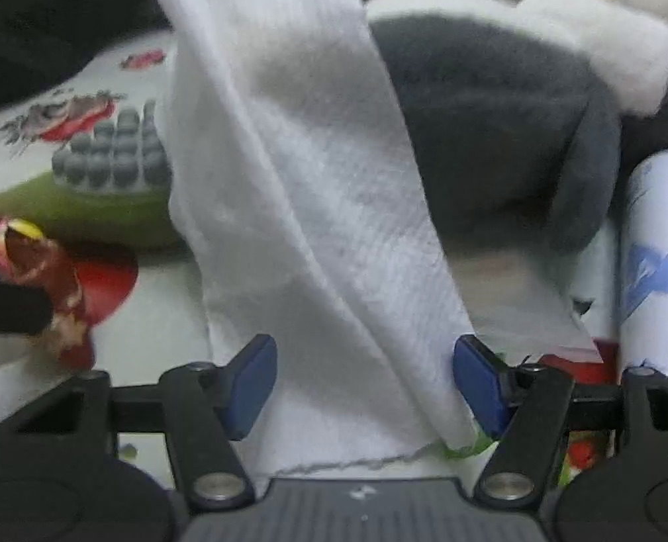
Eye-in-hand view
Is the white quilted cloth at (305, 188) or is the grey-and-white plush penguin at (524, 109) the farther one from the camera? The grey-and-white plush penguin
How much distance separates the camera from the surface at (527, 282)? Approximately 0.234 meters
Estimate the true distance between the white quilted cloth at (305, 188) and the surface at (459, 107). Approximately 0.069 meters
